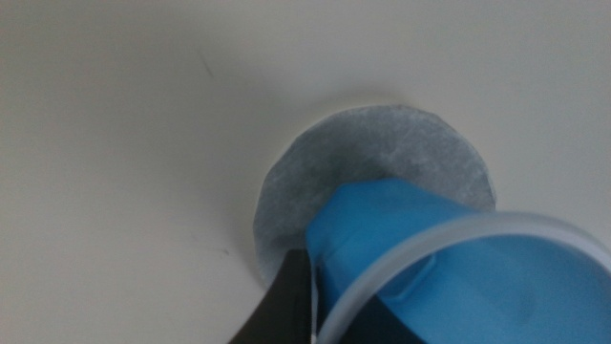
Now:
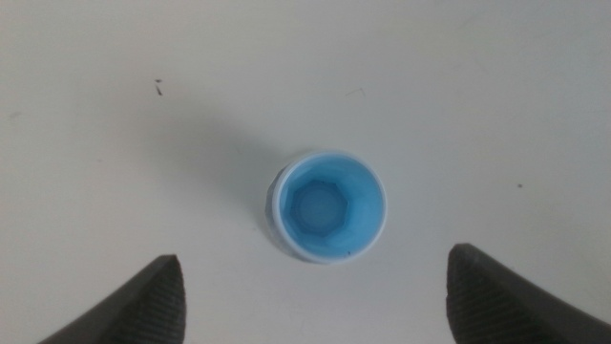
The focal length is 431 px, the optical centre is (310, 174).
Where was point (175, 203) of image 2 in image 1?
[29, 144]
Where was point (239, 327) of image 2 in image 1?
out of view
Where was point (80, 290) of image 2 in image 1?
out of view
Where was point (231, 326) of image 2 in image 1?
out of view
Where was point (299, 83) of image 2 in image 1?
out of view
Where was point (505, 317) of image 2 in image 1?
on the gripper
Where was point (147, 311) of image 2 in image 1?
on the gripper
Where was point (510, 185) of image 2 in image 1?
out of view
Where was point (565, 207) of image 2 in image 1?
out of view
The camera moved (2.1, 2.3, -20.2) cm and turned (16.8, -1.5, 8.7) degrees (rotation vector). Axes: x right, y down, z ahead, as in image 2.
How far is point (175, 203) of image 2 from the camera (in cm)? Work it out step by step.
In image 1: (29, 144)
Lens distortion: small
Corrected for the turn = (29, 144) rotated by (-16.8, 1.5, -8.7) degrees = (43, 315)
Parallax in x = 43 - 175 = -132 px
Pixels from centre = 43 - 310 = -267 px
Depth = (focal length × move right - pixels from centre × move ahead) / parallax = (431 × 2.1 - (-267) × (-20.2)) / (-132) = (905.1 - 5393.4) / (-132) = -4488.3 / (-132) = 34.0 cm
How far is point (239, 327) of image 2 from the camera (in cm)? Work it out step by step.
In image 1: out of view, so can't triangulate
Estimated depth ≈ 33.1 cm
